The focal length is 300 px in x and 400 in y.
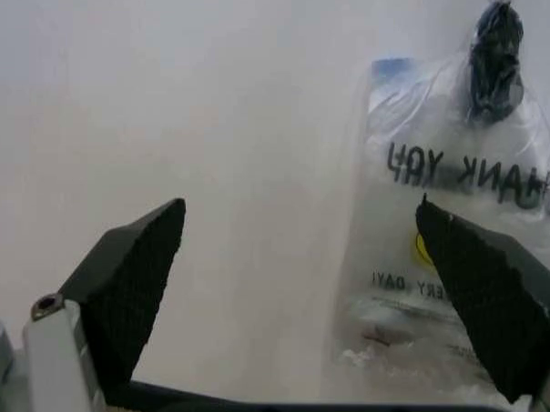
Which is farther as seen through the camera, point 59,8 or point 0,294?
point 0,294

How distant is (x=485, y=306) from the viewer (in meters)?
0.087

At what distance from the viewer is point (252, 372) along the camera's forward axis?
548mm

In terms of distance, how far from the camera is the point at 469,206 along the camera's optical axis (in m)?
0.430

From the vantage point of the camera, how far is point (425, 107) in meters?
0.401

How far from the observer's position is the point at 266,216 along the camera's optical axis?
0.480 m

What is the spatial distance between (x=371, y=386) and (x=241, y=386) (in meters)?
0.238

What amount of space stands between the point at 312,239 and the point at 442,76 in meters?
0.254

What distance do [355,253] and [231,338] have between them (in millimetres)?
257

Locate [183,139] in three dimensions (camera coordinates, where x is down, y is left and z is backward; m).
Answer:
(-0.077, 0.142, -0.460)

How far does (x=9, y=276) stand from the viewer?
53.2 cm

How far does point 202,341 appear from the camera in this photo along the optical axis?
0.539 metres

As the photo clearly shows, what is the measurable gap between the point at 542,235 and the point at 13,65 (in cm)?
78.5

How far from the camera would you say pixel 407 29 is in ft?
1.345

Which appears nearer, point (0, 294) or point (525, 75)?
point (525, 75)

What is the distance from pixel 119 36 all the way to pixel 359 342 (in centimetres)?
49.7

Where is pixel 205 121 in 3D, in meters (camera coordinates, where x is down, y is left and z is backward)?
(-0.097, 0.106, -0.452)

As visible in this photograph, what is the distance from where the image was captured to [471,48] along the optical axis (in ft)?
1.327

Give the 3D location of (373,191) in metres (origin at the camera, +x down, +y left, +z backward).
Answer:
(-0.015, -0.139, -0.414)

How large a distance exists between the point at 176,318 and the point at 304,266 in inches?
9.54
